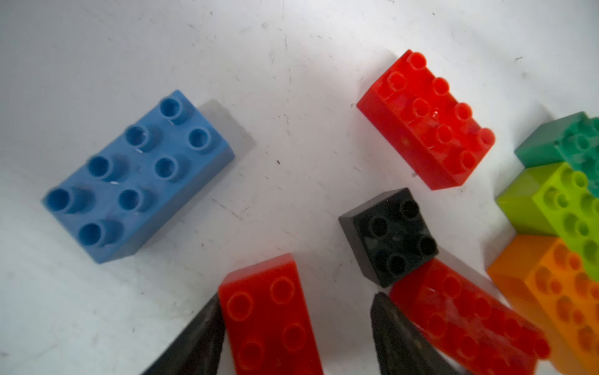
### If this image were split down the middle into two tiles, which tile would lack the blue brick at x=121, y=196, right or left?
right

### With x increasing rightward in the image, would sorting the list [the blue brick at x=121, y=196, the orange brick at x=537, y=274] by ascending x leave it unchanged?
yes

